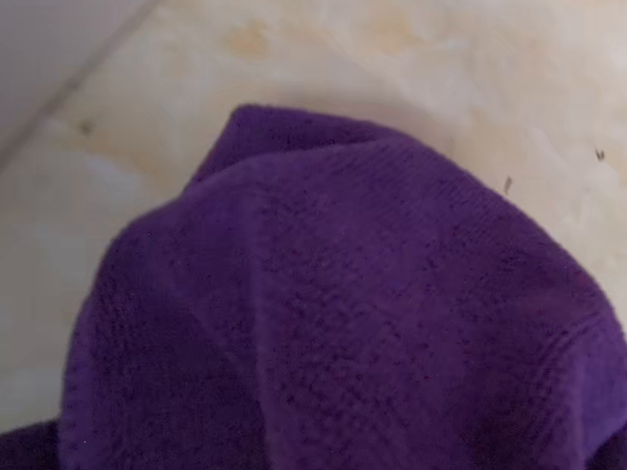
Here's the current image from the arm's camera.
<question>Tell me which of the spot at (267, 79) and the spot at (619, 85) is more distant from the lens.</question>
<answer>The spot at (619, 85).</answer>
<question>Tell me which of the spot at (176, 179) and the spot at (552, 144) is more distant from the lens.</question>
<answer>The spot at (552, 144).</answer>
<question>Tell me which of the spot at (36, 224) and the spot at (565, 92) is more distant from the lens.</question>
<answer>The spot at (565, 92).</answer>
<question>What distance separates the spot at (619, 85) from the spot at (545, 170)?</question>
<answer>0.061m.</answer>
